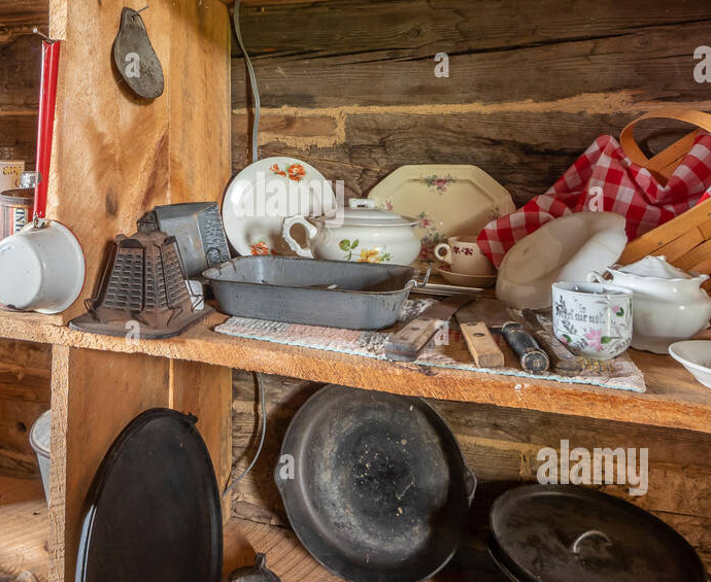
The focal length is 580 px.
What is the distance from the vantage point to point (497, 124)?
3.65ft

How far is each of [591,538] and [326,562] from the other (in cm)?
50

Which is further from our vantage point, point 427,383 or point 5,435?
point 5,435

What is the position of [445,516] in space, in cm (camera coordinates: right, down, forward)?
(16, 43, 117)

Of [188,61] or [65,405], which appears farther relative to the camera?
[188,61]

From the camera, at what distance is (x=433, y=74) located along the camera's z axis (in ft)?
3.68

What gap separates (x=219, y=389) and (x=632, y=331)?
33.0 inches

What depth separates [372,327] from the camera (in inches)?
31.0

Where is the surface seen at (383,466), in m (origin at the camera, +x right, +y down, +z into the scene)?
(0.05, 0.34, 1.19)

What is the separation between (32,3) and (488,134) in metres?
1.00

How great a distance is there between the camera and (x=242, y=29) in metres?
1.20

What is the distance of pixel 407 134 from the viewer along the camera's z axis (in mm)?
1155

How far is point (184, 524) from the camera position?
0.99 m

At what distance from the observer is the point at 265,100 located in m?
1.21

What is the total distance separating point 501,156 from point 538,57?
0.19m

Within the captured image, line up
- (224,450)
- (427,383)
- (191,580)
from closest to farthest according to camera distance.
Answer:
(427,383), (191,580), (224,450)

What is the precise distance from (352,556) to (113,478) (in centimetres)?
57

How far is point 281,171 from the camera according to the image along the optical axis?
44.9 inches

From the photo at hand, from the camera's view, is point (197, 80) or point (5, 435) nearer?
point (197, 80)

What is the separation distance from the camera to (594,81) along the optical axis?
1060 millimetres

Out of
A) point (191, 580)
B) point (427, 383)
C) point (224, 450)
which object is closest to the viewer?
point (427, 383)

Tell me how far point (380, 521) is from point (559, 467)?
0.36 meters

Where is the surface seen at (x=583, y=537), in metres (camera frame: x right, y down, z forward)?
(0.36, 0.39, 1.01)
